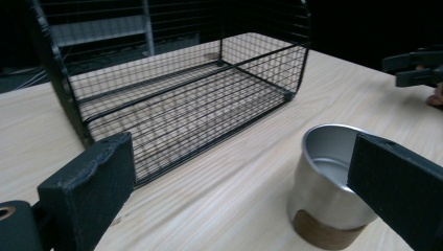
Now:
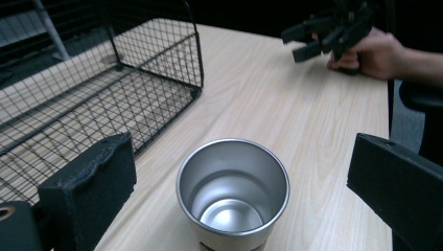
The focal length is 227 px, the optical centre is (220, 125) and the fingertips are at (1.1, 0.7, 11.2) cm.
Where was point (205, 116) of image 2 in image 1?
[296, 117]
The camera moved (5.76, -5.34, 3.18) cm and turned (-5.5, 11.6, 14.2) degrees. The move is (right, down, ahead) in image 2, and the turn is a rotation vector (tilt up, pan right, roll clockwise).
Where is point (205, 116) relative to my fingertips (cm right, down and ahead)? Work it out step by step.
In image 1: (296, 117)
Lens distortion: small
Corrected for the turn = (296, 117) rotated by (5.5, -11.6, -14.2) degrees = (242, 84)
Shift in x = 242 - 205 = 37 px
Pixels from centre = 242 - 220 = 22 px
Depth = (focal length * move right - pixels from centre * move ahead) / shift = (227 * 5.76 - 22 * 3.18) / 37 = (1307.52 - 69.96) / 37 = 1237.56 / 37 = 33.4 cm
Right of the camera = (x - centre x) * depth / focal length = (205 - 220) * 33.4 / 227 = -2.2 cm
Down from the camera = (y - centre y) * depth / focal length = (116 - 125) * 33.4 / 227 = -1.3 cm
Offset = (right, down, depth) - fingertips = (-2.2, -1.3, 33.4) - (1.1, 0.7, 11.2) = (-3.3, -2.0, 22.2) cm
Between the fingers? no
